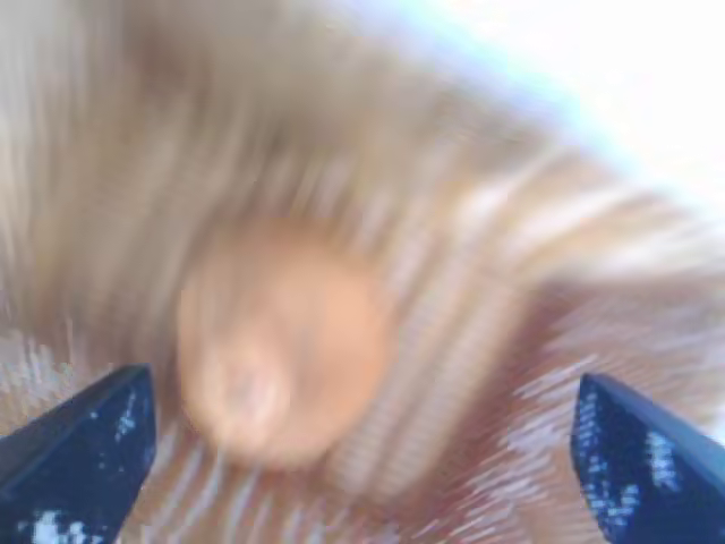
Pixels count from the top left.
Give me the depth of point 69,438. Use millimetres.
89 mm.
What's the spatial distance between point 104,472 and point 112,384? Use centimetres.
1.5 cm.
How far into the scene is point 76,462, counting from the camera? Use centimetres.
9.1 cm.
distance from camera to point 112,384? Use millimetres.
106 mm.
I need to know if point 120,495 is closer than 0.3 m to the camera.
Yes.
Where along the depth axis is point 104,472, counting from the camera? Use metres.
0.100 m.
